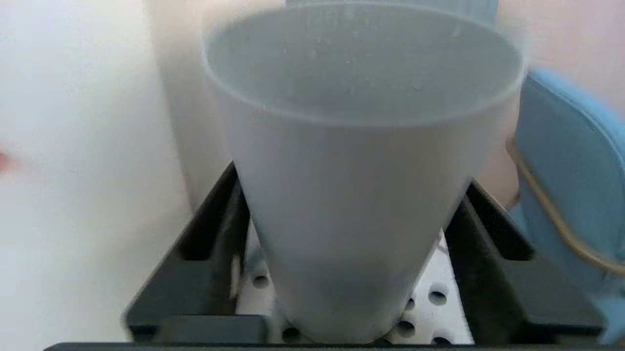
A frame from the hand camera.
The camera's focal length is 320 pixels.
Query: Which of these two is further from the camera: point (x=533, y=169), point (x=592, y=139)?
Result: point (x=533, y=169)
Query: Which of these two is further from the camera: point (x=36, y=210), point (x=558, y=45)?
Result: point (x=558, y=45)
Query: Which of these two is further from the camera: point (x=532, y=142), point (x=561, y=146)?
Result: point (x=532, y=142)
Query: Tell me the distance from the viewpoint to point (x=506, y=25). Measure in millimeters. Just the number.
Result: 794
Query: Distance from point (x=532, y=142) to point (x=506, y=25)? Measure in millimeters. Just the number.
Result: 318
